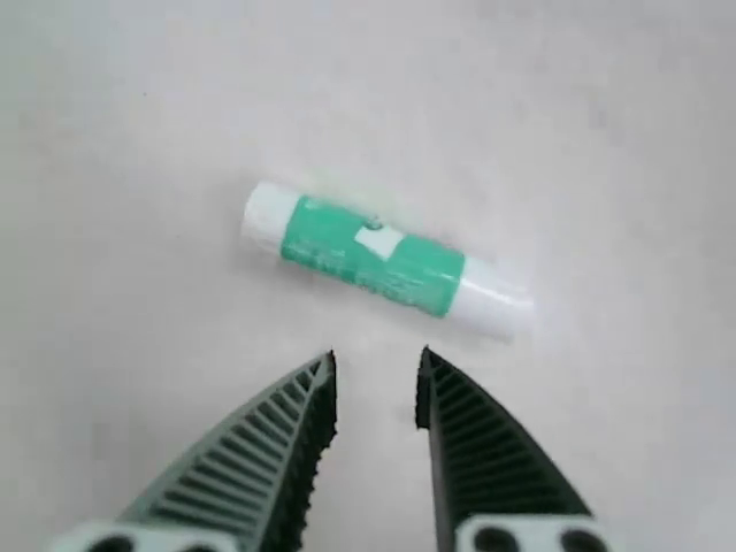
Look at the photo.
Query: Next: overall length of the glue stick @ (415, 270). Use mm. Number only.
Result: 86
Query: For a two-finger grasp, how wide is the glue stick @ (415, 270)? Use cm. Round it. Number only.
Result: 2
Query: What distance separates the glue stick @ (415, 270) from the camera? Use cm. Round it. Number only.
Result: 14
